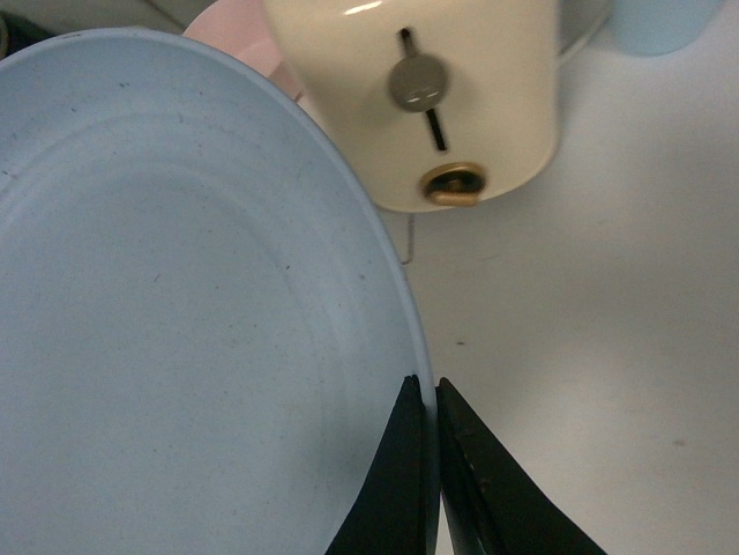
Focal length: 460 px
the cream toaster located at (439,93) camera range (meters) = 0.17
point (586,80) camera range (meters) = 0.31
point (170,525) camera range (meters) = 0.13
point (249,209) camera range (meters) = 0.13
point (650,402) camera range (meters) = 0.24
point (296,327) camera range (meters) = 0.12
